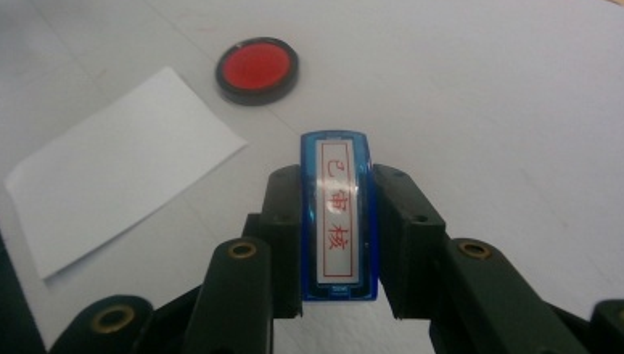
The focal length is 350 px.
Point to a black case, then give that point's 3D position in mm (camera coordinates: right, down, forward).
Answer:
(256, 69), at (-45, -86, 280)

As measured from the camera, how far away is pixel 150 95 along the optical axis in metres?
0.282

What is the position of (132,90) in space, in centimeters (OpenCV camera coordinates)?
(-14.9, -7.1, 28.5)

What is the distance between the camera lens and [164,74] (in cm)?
29.1

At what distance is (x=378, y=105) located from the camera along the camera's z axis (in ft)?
0.882

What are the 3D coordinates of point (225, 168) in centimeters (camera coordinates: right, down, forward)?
(-6.1, -0.6, 24.7)

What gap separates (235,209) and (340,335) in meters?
0.100

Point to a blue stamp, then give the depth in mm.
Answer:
(335,216), 89 mm

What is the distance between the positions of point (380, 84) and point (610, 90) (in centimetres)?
16.9

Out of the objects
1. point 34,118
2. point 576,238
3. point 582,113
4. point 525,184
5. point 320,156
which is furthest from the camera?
point 34,118

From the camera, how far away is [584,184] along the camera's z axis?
0.737 ft

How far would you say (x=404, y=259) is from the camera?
0.076 metres

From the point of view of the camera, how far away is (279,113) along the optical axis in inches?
10.69

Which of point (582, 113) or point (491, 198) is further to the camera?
point (582, 113)

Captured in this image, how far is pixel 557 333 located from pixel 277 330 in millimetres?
161

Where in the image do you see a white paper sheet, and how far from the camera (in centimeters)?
(116,176), 24.8 centimeters

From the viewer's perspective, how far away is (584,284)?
193 millimetres

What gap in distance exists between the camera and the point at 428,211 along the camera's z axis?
7.8 cm

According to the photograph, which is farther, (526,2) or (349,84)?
(526,2)

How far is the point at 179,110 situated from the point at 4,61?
0.207 metres
